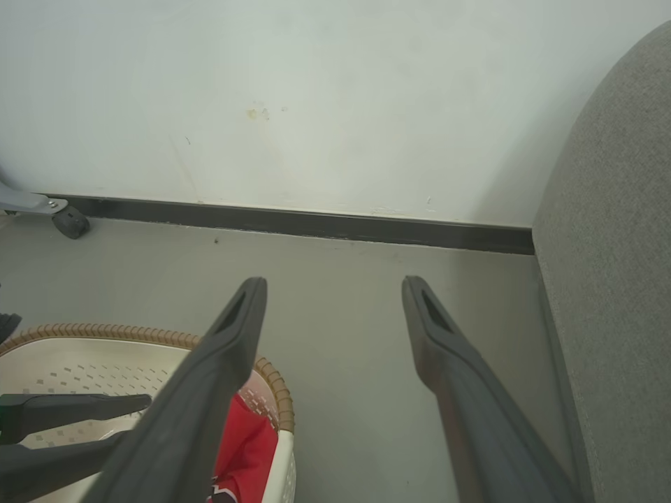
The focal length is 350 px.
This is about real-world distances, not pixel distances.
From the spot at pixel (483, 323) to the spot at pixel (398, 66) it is 12.9 inches.
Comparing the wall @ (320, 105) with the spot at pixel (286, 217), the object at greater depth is the spot at pixel (286, 217).
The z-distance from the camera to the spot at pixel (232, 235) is 24.9 inches.
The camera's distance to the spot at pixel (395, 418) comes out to 14.2 inches.
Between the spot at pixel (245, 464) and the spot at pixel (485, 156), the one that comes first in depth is the spot at pixel (245, 464).
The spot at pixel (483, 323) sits 17.2 inches from the camera.
